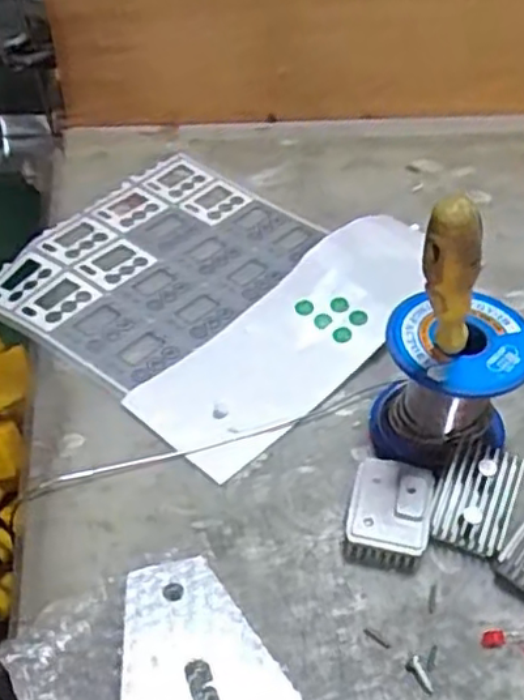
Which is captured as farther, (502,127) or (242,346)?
(502,127)

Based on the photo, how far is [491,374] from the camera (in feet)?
1.051

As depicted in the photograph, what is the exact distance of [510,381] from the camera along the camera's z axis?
321 millimetres

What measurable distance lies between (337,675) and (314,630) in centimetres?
2.1

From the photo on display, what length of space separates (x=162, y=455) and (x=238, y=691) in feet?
0.419

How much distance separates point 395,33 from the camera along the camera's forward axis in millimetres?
569

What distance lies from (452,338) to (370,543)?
3.52 inches

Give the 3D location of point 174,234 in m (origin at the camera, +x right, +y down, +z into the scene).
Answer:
(-0.051, -0.067, 0.475)

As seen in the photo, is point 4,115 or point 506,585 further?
point 4,115

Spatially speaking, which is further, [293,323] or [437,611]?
[293,323]

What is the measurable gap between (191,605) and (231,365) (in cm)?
14.2

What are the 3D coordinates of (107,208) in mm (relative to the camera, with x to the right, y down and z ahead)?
(-91, -83, 481)

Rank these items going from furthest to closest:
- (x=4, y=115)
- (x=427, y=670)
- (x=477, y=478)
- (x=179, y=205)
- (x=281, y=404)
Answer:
(x=4, y=115) > (x=179, y=205) > (x=281, y=404) > (x=477, y=478) > (x=427, y=670)

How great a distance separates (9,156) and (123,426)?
5.418 ft

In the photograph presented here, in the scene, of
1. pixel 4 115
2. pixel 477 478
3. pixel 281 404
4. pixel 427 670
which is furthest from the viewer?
pixel 4 115

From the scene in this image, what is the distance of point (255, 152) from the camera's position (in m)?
0.538

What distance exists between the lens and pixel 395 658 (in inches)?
11.51

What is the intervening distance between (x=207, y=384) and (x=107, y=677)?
6.21 inches

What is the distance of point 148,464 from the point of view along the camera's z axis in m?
0.356

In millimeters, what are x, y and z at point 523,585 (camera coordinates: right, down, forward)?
(105, 95, 306)

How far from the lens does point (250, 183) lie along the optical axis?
0.522 metres

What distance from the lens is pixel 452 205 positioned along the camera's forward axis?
10.30 inches

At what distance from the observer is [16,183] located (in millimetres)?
1812
